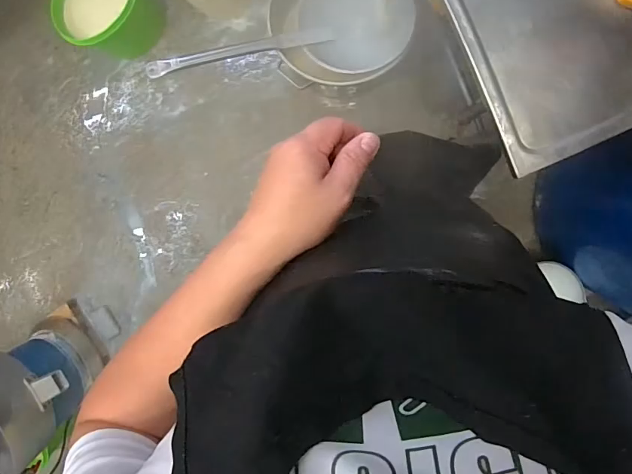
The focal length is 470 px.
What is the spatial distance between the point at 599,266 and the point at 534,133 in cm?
56.2

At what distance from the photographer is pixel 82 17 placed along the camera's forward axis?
3.424ft

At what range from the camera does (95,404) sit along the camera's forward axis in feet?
1.168

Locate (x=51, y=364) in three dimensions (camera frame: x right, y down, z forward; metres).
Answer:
(-0.794, 0.393, 1.188)

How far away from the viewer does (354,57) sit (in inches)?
42.25

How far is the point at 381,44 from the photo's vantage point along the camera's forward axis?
1.043 m

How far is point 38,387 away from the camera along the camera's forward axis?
1060 millimetres

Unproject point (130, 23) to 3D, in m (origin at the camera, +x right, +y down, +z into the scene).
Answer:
(-0.625, -0.667, 1.310)

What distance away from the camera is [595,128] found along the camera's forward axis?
1.952 feet

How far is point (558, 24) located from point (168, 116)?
1.158 m

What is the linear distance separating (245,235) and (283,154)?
71 millimetres

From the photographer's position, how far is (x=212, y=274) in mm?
366

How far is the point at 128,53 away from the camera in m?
1.352

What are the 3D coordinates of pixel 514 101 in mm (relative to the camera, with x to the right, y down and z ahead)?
(282, -191, 598)

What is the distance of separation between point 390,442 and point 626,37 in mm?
730

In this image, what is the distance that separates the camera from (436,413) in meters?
0.194
